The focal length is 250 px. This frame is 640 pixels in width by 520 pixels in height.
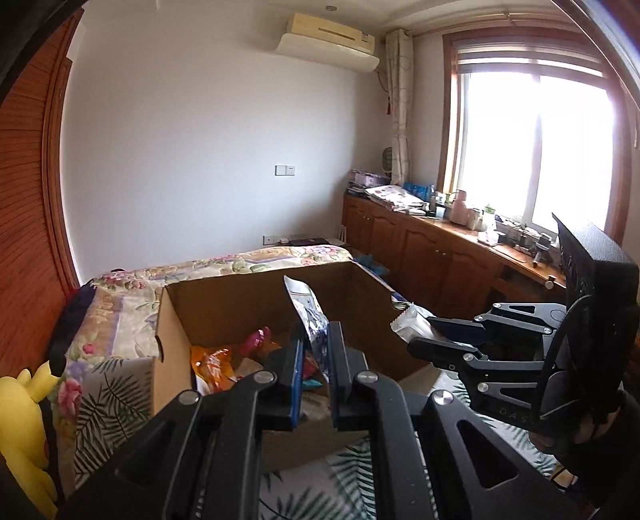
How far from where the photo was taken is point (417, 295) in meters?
1.628

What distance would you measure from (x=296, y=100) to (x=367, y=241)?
1.344 meters

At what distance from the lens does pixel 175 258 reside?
1805 mm

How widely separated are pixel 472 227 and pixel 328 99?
1.560 m

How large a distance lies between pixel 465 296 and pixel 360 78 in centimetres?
205.5

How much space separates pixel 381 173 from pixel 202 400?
253.2 centimetres

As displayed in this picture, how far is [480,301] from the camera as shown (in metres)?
1.166

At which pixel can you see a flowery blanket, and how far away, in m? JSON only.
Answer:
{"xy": [120, 304], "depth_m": 0.739}

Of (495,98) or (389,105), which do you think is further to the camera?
(389,105)

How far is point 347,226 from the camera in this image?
2281 millimetres

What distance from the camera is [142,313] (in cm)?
74.2

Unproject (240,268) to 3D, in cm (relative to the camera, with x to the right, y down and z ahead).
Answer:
(-38.0, 1.3, 116.6)

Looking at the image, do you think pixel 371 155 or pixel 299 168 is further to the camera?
pixel 371 155

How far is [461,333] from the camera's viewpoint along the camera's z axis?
0.165m

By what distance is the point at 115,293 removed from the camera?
0.789 m

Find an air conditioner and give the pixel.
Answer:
(328, 40)

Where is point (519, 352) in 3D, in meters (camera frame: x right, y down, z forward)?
(0.159, 0.069, 0.137)

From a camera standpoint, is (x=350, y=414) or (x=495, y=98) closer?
(x=350, y=414)

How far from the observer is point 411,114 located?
5.713 feet

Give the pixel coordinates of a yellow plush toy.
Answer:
(24, 432)
